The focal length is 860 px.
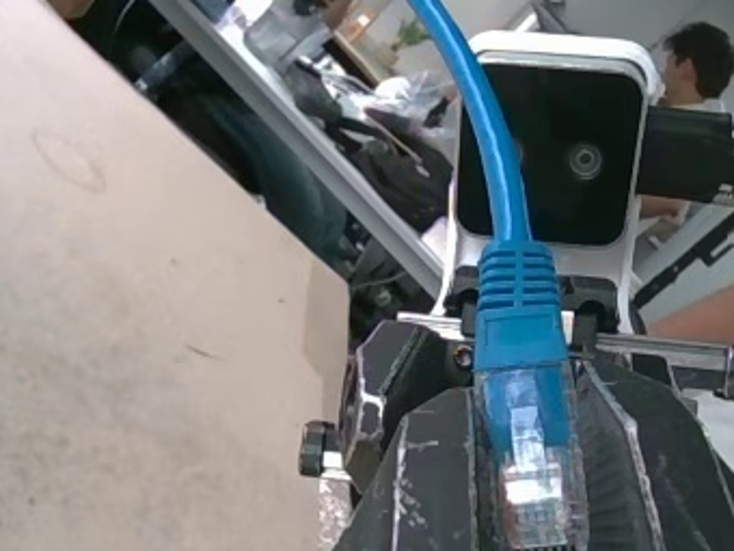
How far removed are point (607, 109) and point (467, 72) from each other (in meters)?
0.056

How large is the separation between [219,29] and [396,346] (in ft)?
4.652

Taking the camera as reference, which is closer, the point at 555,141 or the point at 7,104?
the point at 555,141

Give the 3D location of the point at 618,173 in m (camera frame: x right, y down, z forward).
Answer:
(0.058, -0.023, 0.195)

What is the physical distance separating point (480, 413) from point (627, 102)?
12.0 centimetres

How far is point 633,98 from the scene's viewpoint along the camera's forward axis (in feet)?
0.621

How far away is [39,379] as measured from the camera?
36.2 centimetres

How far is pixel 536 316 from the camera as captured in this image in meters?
0.106

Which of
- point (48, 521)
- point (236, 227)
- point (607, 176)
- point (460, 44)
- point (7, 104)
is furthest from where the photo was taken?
point (236, 227)

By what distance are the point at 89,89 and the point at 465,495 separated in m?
0.663

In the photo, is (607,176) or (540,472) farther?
(607,176)

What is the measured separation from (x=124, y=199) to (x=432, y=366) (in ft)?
1.475

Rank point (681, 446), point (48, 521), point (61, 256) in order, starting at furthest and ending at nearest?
point (61, 256)
point (48, 521)
point (681, 446)

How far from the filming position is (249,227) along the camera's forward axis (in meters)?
0.742

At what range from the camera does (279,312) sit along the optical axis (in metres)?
0.640

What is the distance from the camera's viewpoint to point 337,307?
2.536 ft

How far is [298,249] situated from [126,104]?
0.643 feet

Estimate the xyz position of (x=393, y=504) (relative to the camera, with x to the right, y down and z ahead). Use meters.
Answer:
(0.002, 0.020, 0.072)

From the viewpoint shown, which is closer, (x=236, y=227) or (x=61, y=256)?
(x=61, y=256)

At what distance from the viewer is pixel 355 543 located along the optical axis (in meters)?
0.070

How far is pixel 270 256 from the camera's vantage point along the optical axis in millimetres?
730

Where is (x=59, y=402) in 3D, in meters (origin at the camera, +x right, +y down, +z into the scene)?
(-0.125, 0.053, 0.359)

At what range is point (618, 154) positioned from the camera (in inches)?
7.63
